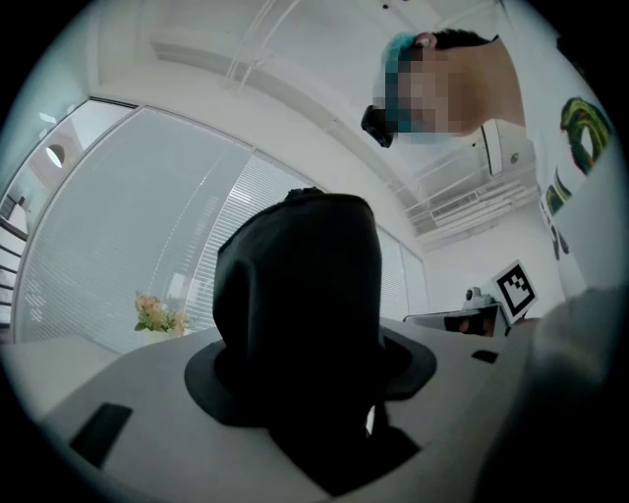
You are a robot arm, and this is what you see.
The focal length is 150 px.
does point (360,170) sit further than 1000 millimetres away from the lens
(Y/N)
Y

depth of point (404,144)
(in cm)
166.9 centimetres

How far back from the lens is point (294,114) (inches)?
57.0 inches

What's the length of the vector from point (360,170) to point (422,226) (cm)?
202.2 centimetres

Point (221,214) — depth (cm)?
72.4 centimetres

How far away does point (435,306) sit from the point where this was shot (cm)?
219.1 centimetres

